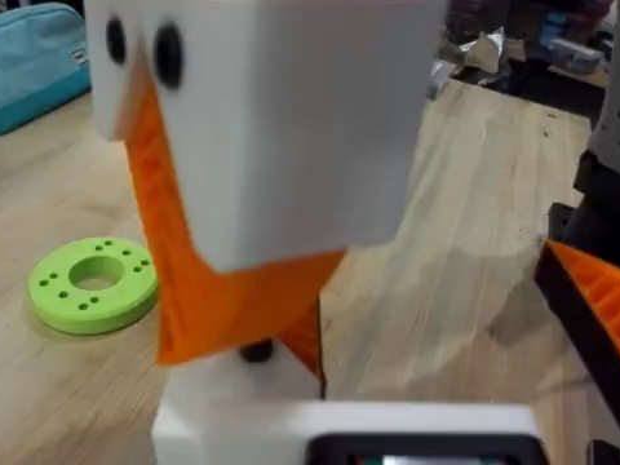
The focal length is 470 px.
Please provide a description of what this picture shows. The picture shows a blurred white and orange device in the foreground above a wooden tabletop, with a green ring-shaped disc to the left, a teal pouch at the upper left, and assorted clutter in the background.
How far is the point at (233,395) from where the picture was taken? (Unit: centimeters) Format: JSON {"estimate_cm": 11.1}
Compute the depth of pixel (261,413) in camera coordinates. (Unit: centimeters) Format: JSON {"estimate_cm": 10.1}
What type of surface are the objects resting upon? The objects are resting upon a light-coloured wooden surface.
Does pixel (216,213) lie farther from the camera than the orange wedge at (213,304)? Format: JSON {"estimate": false}
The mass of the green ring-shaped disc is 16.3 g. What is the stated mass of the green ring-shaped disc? The stated mass of the green ring-shaped disc is 16.3 g.
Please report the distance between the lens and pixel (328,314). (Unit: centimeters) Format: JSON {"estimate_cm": 38.1}
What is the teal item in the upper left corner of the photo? It appears to be a teal pouch or case.
